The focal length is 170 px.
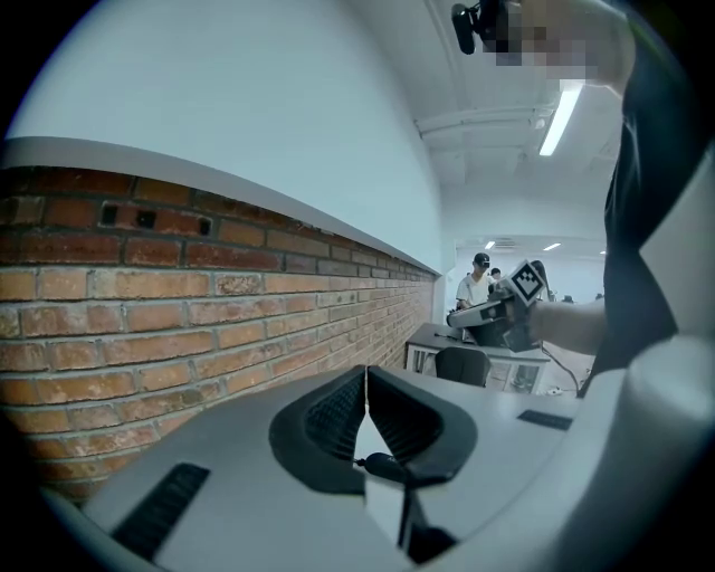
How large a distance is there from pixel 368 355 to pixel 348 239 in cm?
60.5

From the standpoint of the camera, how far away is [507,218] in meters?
2.183

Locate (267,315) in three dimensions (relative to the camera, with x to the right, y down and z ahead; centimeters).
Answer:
(-23.9, 7.6, 40.1)

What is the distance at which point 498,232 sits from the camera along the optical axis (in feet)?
7.490

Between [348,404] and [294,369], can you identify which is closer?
[348,404]

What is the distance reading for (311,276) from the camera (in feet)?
1.724

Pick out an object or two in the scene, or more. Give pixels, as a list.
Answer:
- person (479,285)
- case (385,466)

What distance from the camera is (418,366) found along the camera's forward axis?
207.1 centimetres

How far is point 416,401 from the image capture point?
0.068 metres

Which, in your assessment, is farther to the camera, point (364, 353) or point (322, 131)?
point (364, 353)

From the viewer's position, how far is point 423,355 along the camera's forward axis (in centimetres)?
208.7

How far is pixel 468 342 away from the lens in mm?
1313

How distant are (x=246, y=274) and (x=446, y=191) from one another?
340.5cm

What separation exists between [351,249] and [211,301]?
529 millimetres

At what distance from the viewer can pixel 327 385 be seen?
0.083 metres

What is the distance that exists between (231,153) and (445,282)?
3058 millimetres

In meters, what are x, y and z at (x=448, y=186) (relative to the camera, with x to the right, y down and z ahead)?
(1.624, -1.845, 2.632)

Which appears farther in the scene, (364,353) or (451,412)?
(364,353)
